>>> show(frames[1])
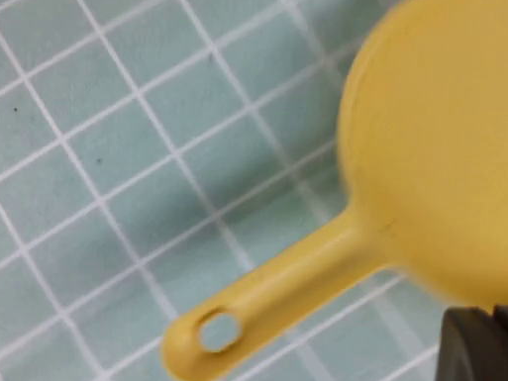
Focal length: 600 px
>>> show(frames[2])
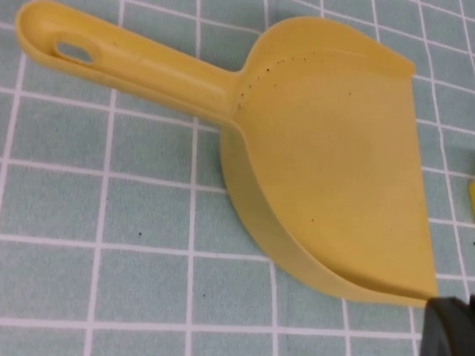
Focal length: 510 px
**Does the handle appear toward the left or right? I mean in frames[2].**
left

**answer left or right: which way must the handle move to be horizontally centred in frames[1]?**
left

